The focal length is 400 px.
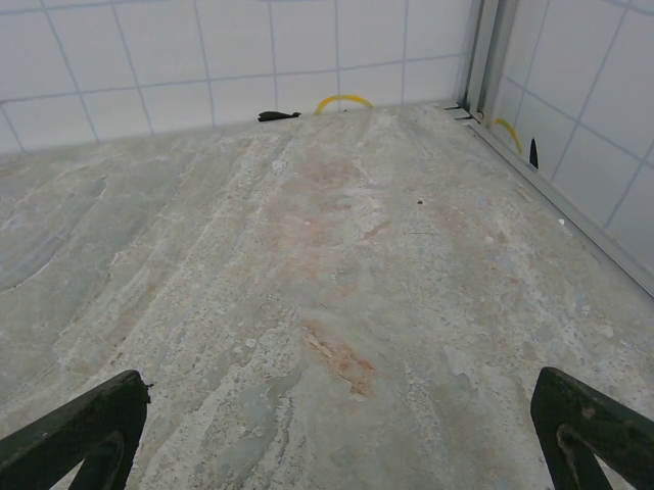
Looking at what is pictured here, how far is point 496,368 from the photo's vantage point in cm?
20.2

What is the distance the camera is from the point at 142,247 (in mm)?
282

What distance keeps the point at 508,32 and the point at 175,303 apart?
17.23 inches

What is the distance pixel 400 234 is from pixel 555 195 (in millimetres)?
146

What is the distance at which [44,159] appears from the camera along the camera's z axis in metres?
0.385

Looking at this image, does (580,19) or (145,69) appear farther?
(145,69)

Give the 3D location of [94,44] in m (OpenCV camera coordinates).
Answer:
(-0.234, -0.199, 0.391)

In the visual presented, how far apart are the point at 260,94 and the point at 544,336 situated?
38.1 cm

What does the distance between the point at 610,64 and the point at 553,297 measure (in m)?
0.218

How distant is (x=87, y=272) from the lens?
26.5 centimetres

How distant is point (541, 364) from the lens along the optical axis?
20.3 centimetres

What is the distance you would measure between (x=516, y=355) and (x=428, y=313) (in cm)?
5.0

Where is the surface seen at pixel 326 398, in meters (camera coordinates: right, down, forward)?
(-0.002, 0.074, 0.193)

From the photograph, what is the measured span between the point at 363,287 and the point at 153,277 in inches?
5.35

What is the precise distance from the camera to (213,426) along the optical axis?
185 millimetres

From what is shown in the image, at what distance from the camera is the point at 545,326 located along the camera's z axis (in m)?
0.220

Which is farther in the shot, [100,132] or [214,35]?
[100,132]

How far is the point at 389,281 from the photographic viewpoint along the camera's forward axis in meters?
0.250

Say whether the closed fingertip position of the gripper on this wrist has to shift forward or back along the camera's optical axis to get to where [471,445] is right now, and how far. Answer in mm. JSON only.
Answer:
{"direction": "forward", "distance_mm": 79}

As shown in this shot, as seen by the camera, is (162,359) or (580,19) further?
(580,19)

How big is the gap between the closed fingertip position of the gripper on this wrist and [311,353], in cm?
12.0

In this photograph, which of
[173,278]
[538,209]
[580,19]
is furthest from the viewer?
[580,19]

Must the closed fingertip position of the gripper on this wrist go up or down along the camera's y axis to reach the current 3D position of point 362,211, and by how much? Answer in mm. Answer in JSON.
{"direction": "up", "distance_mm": 60}

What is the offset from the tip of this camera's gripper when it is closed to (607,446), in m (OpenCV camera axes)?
(0.047, 0.001, -0.025)

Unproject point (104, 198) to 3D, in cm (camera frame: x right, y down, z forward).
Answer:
(-18.8, -3.9, 33.0)

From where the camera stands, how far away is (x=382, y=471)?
0.551 feet

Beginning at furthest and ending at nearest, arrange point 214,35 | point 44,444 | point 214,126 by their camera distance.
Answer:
point 214,126
point 214,35
point 44,444
